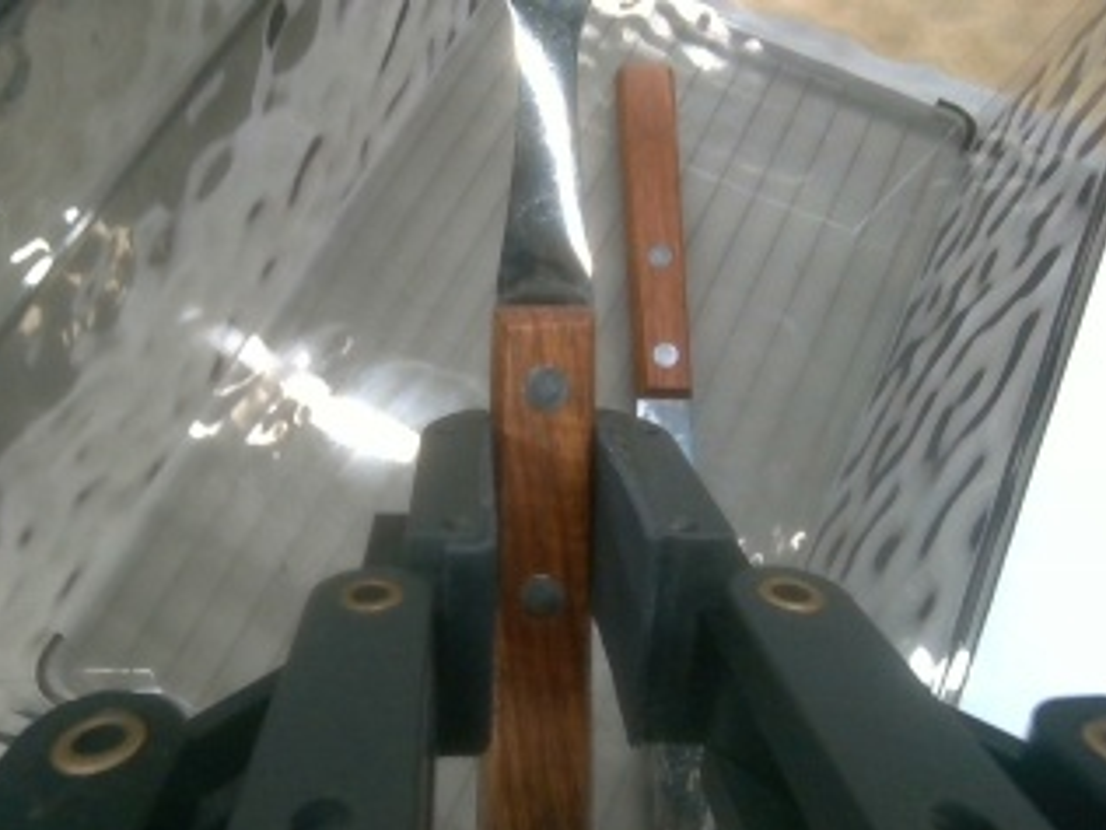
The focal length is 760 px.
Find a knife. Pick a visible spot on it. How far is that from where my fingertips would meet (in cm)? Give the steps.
Where the fingertips would meet: pixel (531, 464), depth ≈ 11.2 cm
Knife: pixel (537, 436), depth ≈ 8.3 cm
Ahead = object depth - fingertip depth = 8.3 - 11.2 = -2.9 cm
Right of the fingertips ≈ -0.2 cm
Down from the fingertips ≈ -0.5 cm
Distance = √(ahead² + right² + down²) = √((-2.9)² + (-0.2)² + (-0.5)²) = 2.9 cm
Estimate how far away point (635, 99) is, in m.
0.21
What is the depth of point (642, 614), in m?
0.07
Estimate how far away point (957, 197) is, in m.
0.21
